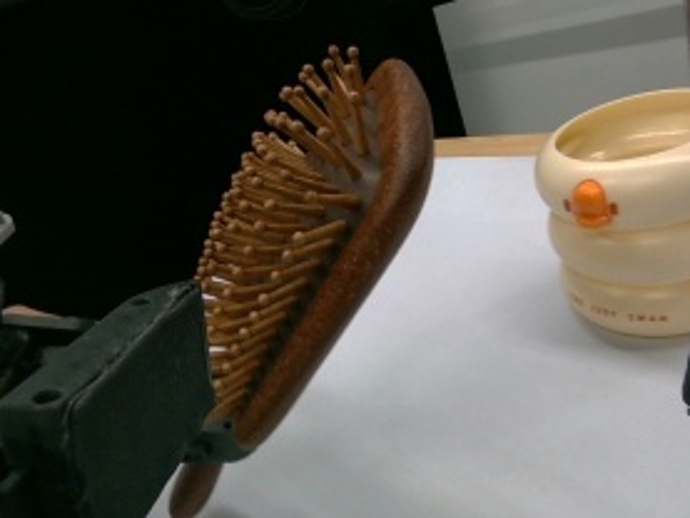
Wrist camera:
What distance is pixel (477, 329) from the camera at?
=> 32.8 cm.
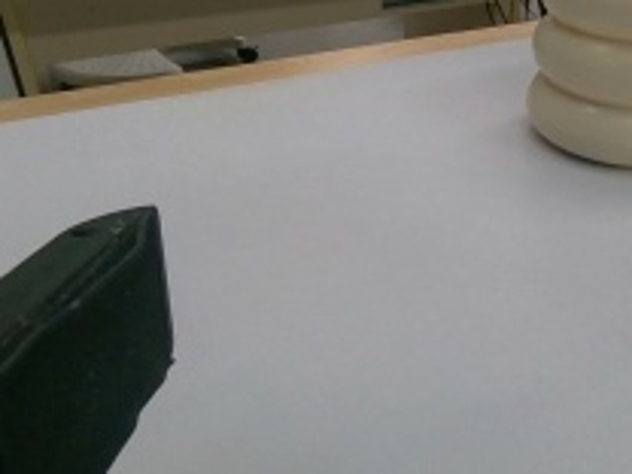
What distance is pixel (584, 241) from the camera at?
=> 27.0 cm.
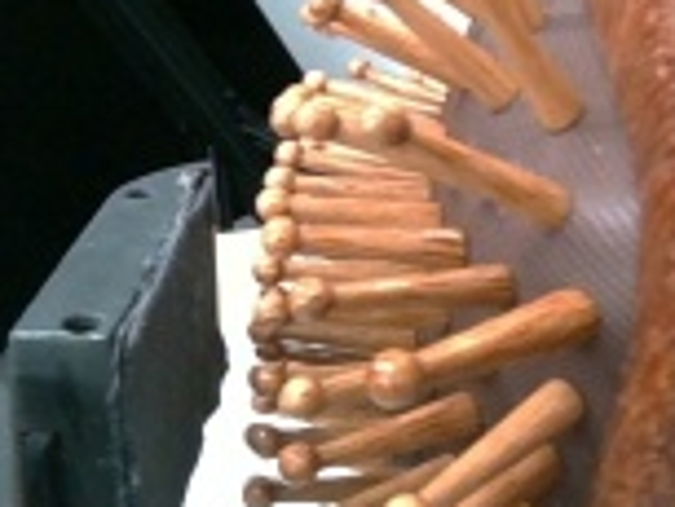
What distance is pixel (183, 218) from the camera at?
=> 11.4 cm.
